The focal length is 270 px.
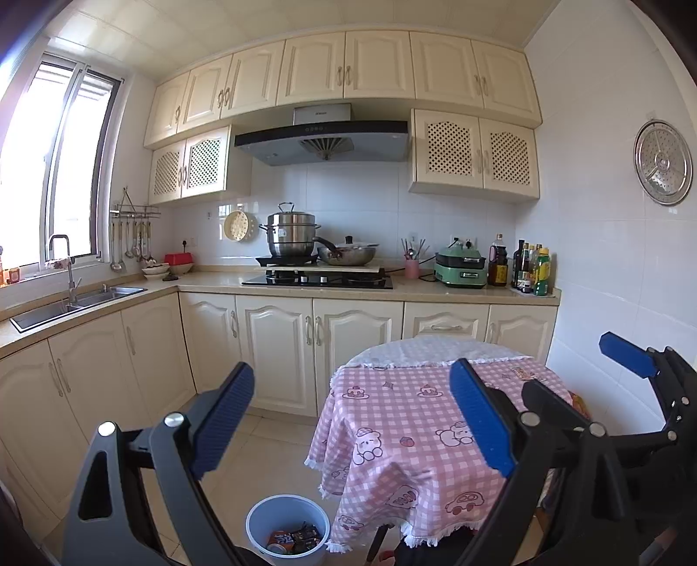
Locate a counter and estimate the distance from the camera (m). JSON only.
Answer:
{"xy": [306, 293], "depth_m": 1.213}

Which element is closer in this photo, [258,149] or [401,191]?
[258,149]

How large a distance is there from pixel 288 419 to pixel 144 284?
120.8 centimetres

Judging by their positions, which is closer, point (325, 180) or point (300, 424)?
point (300, 424)

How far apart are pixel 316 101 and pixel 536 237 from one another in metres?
1.469

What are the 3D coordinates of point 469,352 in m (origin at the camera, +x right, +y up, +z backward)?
(0.353, -0.181, -0.731)

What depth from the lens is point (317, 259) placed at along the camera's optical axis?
5.097 feet

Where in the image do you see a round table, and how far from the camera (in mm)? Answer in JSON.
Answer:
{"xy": [418, 418], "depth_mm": 449}

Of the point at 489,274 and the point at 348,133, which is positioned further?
the point at 489,274

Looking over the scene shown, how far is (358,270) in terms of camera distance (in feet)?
4.251

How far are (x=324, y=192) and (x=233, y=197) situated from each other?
2.145ft

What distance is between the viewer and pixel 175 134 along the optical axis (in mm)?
1307

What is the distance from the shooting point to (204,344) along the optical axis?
135.5 cm

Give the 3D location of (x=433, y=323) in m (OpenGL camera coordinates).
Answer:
(0.373, -0.147, -1.169)

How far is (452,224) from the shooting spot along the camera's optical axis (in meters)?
1.613

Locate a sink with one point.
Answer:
[74, 301]

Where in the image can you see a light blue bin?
[288,529]

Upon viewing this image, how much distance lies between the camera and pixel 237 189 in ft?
5.143

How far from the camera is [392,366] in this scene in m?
0.665

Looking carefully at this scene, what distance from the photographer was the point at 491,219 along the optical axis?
1.575 metres

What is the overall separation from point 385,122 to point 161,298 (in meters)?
1.441
